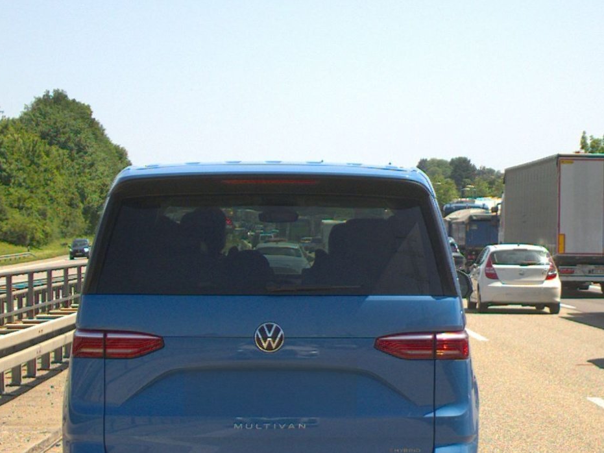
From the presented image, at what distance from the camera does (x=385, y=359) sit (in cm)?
957

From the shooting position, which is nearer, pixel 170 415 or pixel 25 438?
pixel 170 415

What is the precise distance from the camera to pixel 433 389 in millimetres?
9633

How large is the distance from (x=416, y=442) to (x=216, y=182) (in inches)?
55.6

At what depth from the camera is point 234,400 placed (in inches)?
378

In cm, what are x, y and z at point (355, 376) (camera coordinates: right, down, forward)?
(23, 64, 961)

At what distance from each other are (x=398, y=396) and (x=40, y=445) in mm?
6709

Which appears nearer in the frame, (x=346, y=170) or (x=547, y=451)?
(x=346, y=170)

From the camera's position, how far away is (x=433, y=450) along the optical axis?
31.5ft

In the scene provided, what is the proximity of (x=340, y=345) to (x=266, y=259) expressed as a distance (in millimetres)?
518

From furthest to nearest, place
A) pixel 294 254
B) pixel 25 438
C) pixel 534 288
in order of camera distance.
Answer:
pixel 534 288 > pixel 25 438 > pixel 294 254

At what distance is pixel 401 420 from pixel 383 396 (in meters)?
0.13

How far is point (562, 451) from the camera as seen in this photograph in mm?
16426

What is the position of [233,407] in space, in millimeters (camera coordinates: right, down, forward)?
(-296, 774, 9597)

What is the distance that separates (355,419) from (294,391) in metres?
0.29

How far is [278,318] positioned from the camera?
9.56 m

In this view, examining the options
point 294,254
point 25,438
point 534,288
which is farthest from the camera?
point 534,288

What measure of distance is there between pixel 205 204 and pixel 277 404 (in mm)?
916

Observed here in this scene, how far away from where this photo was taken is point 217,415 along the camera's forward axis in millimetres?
9606

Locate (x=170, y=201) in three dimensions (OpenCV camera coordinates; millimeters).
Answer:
(-575, -108, 9694)

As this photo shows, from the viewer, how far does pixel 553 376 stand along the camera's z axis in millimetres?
25813

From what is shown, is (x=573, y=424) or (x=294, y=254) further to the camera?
(x=573, y=424)

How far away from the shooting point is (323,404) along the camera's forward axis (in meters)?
9.66
